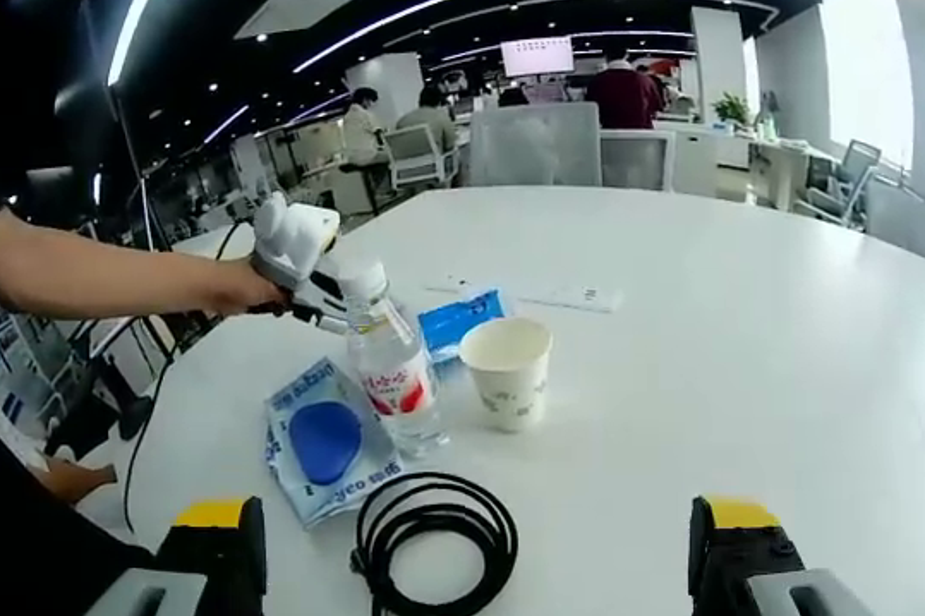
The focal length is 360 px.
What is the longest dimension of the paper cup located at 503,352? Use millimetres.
Around 100 mm long.

